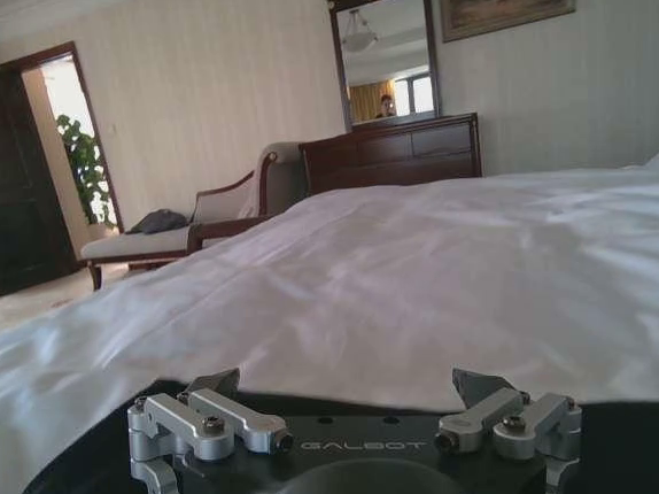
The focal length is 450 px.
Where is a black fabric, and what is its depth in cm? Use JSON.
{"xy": [161, 220], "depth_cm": 358.8}
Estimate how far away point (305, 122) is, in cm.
348.1
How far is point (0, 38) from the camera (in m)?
4.136
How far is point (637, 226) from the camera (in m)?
0.494
